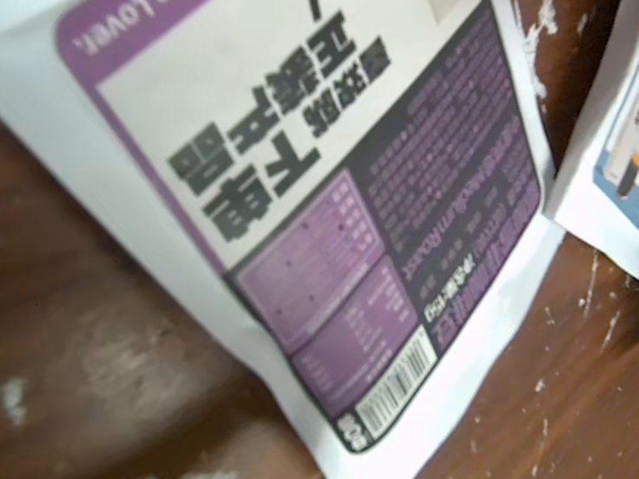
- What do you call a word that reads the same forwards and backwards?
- It is called a palindrome.
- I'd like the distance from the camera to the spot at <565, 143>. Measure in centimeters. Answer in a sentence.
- It's about 16.8cm away.
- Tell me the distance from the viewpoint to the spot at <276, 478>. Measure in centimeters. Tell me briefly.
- 12.0cm.
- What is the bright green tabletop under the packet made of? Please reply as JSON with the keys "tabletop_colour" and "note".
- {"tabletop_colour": "brown", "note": "The tabletop isn't green; it is brown and looks like worn wood with pale marks."}
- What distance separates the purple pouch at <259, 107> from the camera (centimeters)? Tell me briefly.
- About 8.8cm from the camera.
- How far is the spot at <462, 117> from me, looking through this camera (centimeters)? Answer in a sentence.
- It's 12.3cm away.
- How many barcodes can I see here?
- Just one barcode.
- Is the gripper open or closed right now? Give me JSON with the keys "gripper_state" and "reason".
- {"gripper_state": "unknown", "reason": "No gripper fingers or jaws are visible in the photo."}
